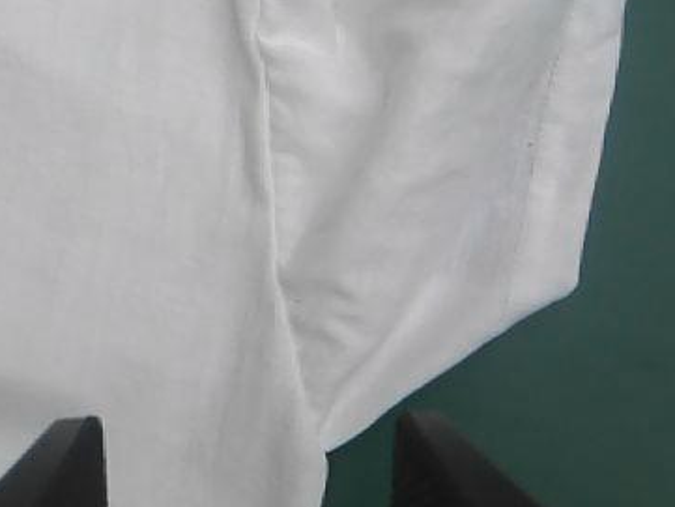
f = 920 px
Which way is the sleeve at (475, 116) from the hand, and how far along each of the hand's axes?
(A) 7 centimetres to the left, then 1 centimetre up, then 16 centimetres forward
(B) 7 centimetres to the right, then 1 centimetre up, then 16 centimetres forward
(B)
